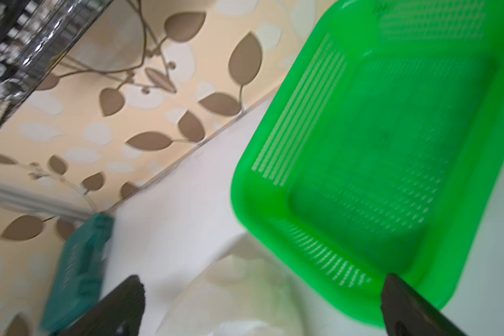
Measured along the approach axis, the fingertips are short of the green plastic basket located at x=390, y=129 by 25.0 cm.
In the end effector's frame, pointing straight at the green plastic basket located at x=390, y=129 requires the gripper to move down.
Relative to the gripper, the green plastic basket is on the right.
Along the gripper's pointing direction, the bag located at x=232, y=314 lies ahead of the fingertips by 10.8 cm.
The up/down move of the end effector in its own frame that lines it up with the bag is 19.4 cm down.
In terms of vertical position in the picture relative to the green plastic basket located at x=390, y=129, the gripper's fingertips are further down.
